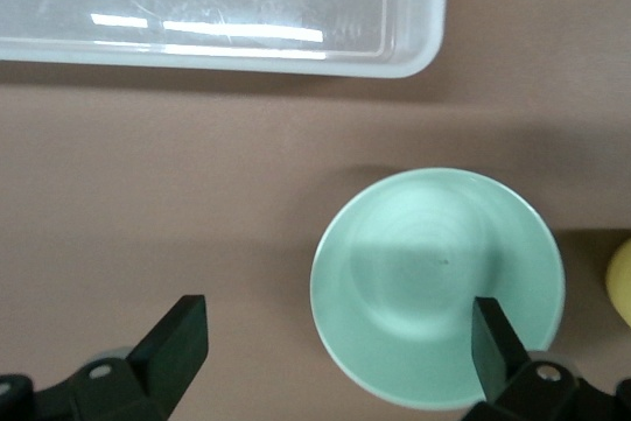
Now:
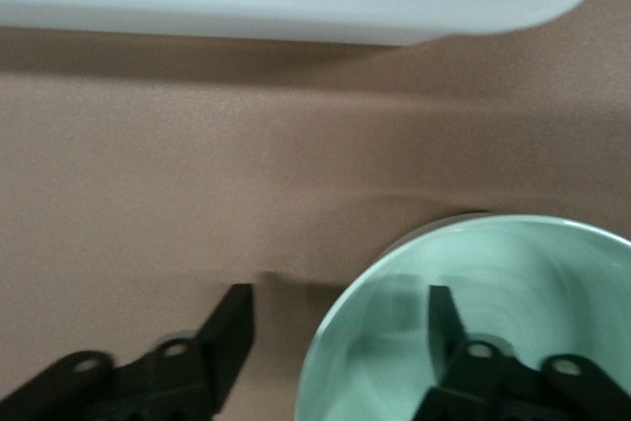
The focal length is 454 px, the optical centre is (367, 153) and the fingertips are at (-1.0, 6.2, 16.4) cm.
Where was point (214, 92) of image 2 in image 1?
[254, 100]
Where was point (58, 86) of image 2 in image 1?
[153, 98]
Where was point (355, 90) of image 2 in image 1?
[343, 98]
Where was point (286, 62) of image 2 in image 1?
[300, 80]
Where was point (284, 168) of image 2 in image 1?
[299, 148]
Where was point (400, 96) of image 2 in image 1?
[373, 101]
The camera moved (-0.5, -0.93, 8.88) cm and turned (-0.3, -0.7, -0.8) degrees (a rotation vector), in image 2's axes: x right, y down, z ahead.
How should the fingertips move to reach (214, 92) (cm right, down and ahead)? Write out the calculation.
Same point in image 1: (254, 100)
Lens distortion: small
Corrected for the turn = (254, 100) rotated by (0.3, 0.7, 0.8) degrees = (261, 96)
Parallax in x = 261 - 214 = 47 px
Pixels from centre = 261 - 367 = -106 px
Depth = (focal length * move right - pixels from centre * move ahead) / parallax = (454 * (-0.5) - (-106) * 8.88) / 47 = (-227 - (-941.28)) / 47 = 714.28 / 47 = 15.2 cm
Right of the camera = (x - centre x) * depth / focal length = (214 - 367) * 15.2 / 454 = -5.1 cm
Down from the camera = (y - centre y) * depth / focal length = (92 - 153) * 15.2 / 454 = -2.0 cm
From the fingertips = (right, down, depth) - fingertips = (-5.1, -2.0, 15.2) - (-1.0, 6.2, 16.4) = (-4.1, -8.2, -1.2) cm
Between the fingers? no
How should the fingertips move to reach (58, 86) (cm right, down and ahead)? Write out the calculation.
Same point in image 1: (153, 98)
Lens distortion: small
Corrected for the turn = (153, 98) rotated by (0.3, 0.7, 0.8) degrees = (160, 93)
Parallax in x = 160 - 58 = 102 px
Pixels from centre = 160 - 367 = -207 px
Depth = (focal length * move right - pixels from centre * move ahead) / parallax = (454 * (-0.5) - (-207) * 8.88) / 102 = (-227 - (-1838.16)) / 102 = 1611.16 / 102 = 15.8 cm
Right of the camera = (x - centre x) * depth / focal length = (58 - 367) * 15.8 / 454 = -10.8 cm
Down from the camera = (y - centre y) * depth / focal length = (86 - 153) * 15.8 / 454 = -2.3 cm
From the fingertips = (right, down, depth) - fingertips = (-10.8, -2.3, 15.8) - (-1.0, 6.2, 16.4) = (-9.8, -8.5, -0.6) cm
Between the fingers? no
